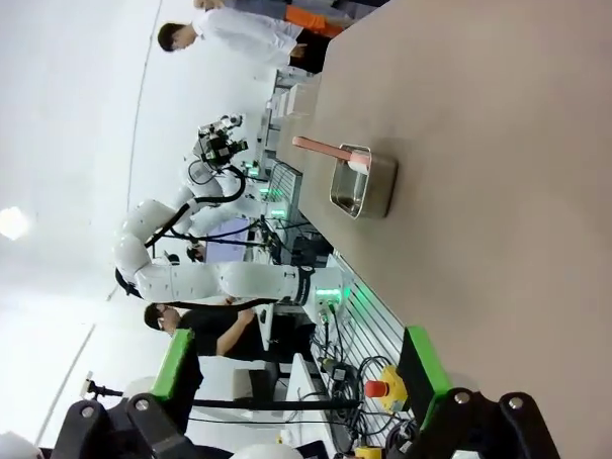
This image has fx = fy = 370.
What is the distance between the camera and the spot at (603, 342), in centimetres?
The depth is 21.8 cm.
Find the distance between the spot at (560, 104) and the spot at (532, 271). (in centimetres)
About 17.1 cm.
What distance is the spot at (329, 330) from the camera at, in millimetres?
Somewhere near 1170 mm.
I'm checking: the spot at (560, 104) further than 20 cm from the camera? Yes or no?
Yes
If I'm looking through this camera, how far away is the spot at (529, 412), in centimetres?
Approximately 8.0 cm.
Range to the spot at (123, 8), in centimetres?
I'd say 313.7 cm.
